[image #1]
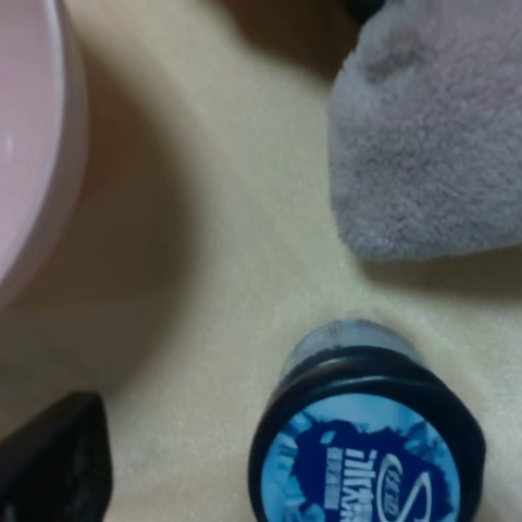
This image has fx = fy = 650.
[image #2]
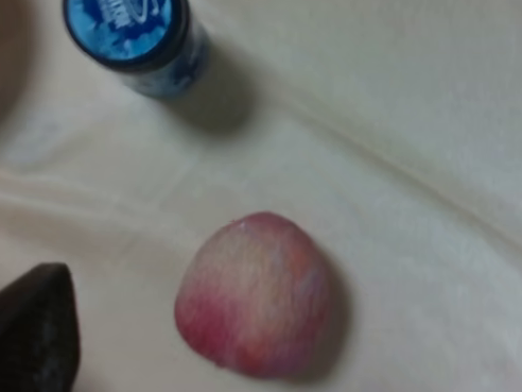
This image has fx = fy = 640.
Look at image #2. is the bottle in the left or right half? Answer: left
